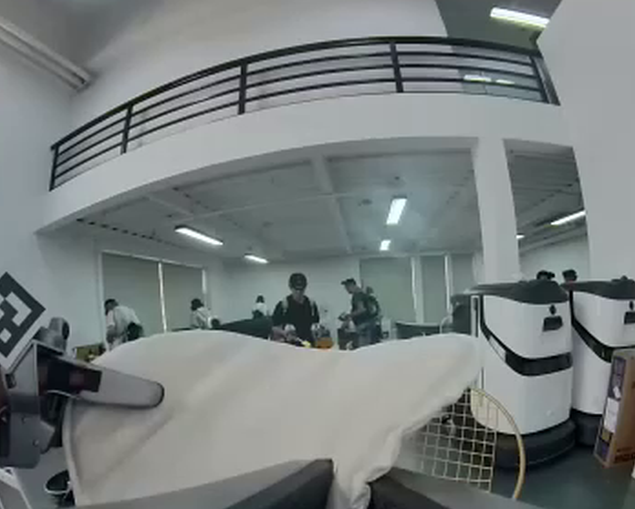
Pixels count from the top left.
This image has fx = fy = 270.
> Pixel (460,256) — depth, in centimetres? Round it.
I'd estimate 617 cm.
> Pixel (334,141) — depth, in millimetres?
About 2350 mm.
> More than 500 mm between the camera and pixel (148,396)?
No
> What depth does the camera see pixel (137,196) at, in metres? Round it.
The camera is 2.94 m from pixel (137,196).
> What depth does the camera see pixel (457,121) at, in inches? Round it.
Its depth is about 86 in.
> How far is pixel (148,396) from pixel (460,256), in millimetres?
6935 mm or so.
